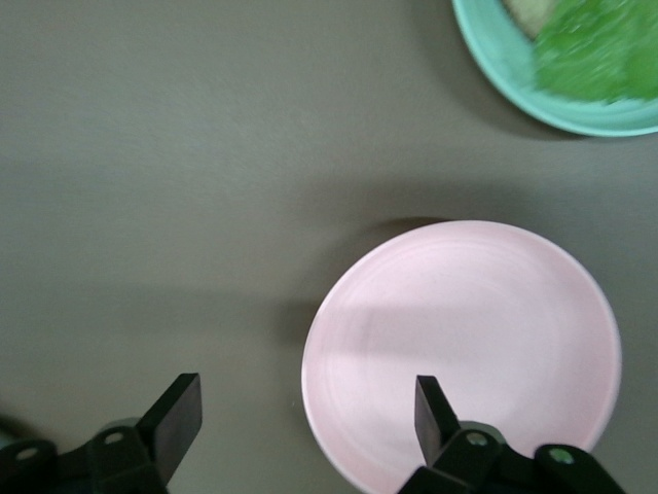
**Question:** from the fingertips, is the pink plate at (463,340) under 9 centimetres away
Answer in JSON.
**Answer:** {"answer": false}

